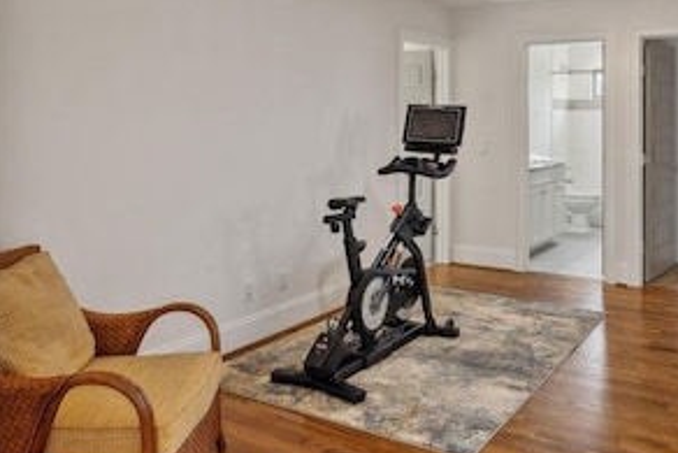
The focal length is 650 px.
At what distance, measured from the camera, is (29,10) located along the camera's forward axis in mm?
2749

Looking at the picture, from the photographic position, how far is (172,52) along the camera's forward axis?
11.0 feet

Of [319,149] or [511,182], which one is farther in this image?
[511,182]

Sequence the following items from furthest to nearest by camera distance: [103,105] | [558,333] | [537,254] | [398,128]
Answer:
[537,254] → [398,128] → [558,333] → [103,105]

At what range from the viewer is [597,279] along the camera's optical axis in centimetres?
537

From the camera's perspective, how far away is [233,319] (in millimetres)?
3924

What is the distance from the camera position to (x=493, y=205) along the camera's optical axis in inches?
228

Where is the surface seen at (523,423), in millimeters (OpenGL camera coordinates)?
(839, -856, -2983)

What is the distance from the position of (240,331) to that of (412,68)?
10.6 ft

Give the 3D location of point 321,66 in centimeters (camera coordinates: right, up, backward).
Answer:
(-10, 110, -431)

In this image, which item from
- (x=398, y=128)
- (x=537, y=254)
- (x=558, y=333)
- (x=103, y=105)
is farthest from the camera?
(x=537, y=254)

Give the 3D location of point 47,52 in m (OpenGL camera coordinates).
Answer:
(-1.24, 0.77, -2.85)

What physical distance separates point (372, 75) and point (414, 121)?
990 mm

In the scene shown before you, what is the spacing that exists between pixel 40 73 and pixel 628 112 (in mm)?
4180

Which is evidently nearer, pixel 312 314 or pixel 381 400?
pixel 381 400

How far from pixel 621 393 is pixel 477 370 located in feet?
2.39

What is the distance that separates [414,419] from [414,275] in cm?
116

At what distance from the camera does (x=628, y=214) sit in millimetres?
5068

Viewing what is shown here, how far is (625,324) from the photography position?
4.25 metres

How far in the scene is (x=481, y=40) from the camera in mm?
5607

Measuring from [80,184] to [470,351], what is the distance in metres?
2.26

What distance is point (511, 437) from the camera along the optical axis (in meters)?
2.87

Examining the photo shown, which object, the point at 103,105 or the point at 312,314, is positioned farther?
the point at 312,314
